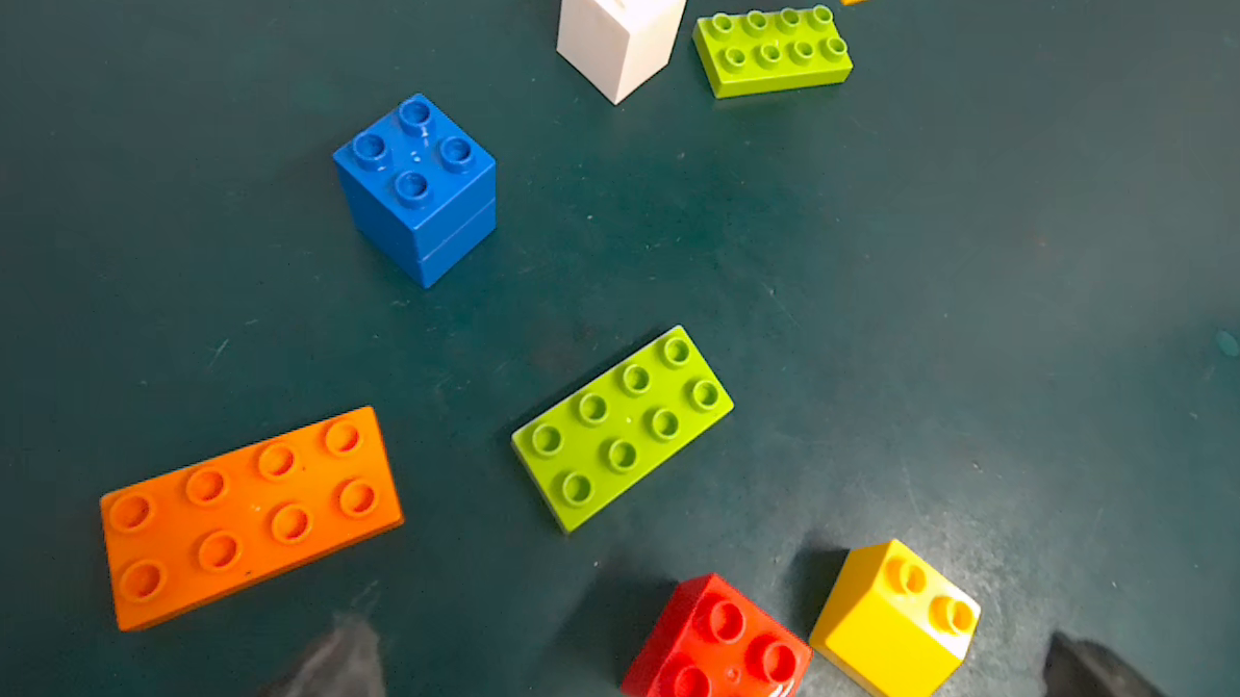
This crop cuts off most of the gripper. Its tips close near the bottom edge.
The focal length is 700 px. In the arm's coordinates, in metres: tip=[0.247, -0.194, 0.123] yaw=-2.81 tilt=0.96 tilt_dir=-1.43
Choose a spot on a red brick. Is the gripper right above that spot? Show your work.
Red brick: pixel (716, 674)
Where the gripper would land: (606, 674)
Offset right in the image: about 0.022 m
Offset up in the image: about 0.001 m
Image right, in the arm's axes = (cos(yaw), sin(yaw)) = (cos(-2.81), sin(-2.81)) = (-0.946, -0.326)
Image up, in the arm's axes = (-sin(yaw), cos(yaw)) = (0.326, -0.946)
Move = offset right * image right + offset up * image up = 0.022 * (-0.946, -0.326) + 0.001 * (0.326, -0.946) = (-0.020, -0.008) m
Goal = tip + move = (0.247, -0.194) + (-0.020, -0.008) = (0.227, -0.202) m
Distance to move = sqrt((-0.020)^2 + (-0.008)^2) = 0.022 m
Lined up (within 0.02 m)? 0.022 >= 0.02, so no
